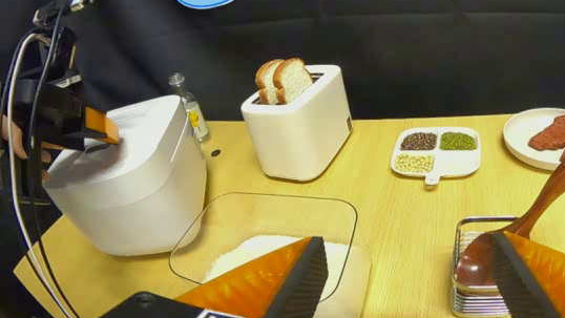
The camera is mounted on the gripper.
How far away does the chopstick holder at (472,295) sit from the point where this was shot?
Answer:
Looks like 10.6 in.
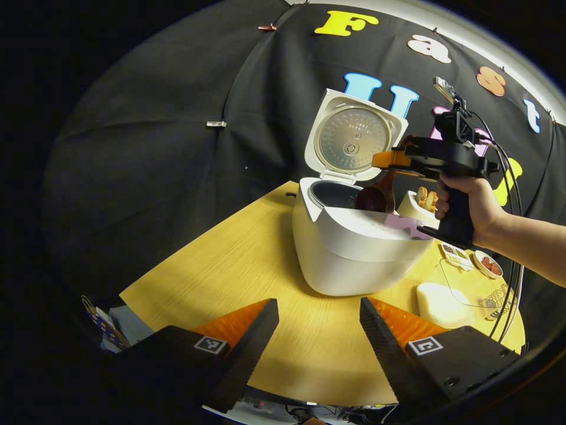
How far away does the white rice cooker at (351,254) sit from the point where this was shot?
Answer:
Looks like 9.8 in.
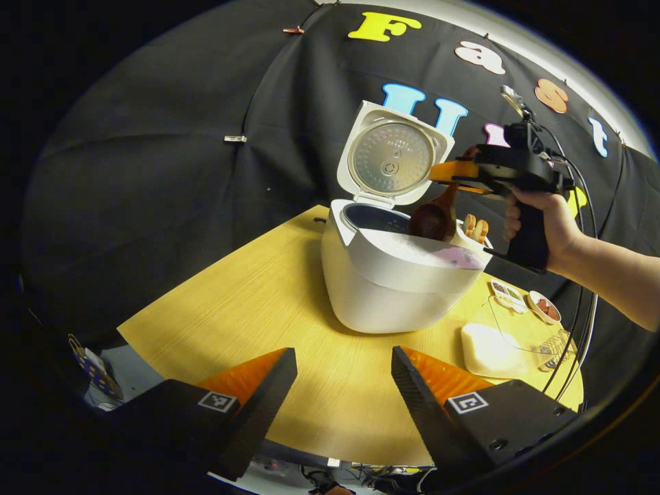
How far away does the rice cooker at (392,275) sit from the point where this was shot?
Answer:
Looks like 10.4 in.
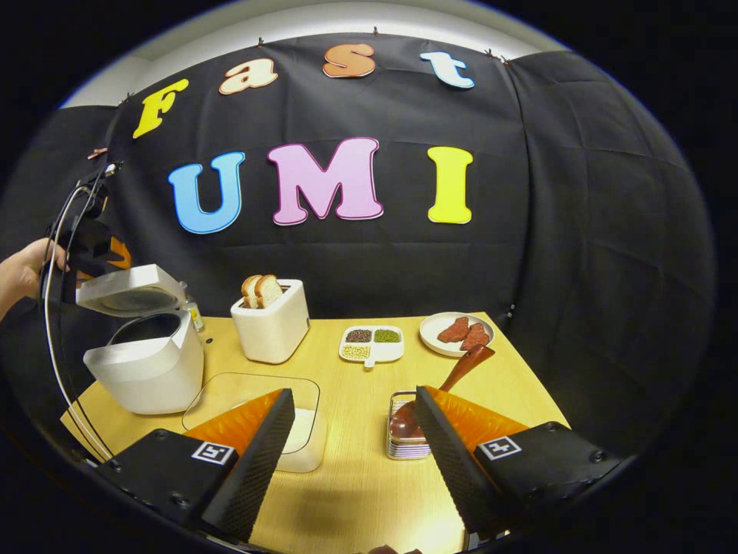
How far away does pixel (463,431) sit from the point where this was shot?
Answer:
Looks like 3.3 in.
